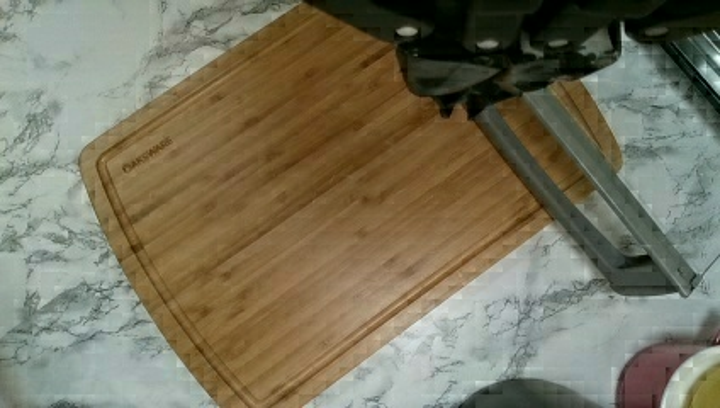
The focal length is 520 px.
Operator: Say the depth of pixel (257, 322). Measure in metres. Roughly is fine.
Robot: 0.44 m.
Operator: How much distance separates the camera from the cutting board seen at (323, 204) in metres? Roughly is fine.
Robot: 0.46 m.
Operator: What is the depth value of pixel (474, 158) in metres? Roughly is fine.
Robot: 0.46 m.
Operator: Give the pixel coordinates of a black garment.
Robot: No black garment visible.
